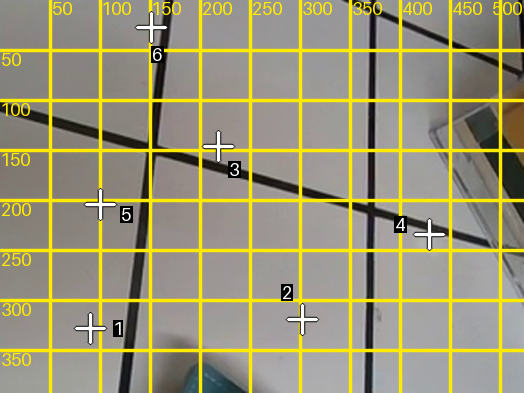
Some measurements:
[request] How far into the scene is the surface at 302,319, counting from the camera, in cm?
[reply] 25.5cm
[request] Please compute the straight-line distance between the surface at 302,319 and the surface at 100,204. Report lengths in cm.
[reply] 8.8cm
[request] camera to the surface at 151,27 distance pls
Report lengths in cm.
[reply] 26.0cm
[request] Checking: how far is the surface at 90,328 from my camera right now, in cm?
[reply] 21.1cm
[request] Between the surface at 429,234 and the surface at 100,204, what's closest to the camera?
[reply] The surface at 100,204
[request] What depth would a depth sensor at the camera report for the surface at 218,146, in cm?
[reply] 25.9cm
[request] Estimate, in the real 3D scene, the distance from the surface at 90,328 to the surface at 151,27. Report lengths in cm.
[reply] 11.8cm
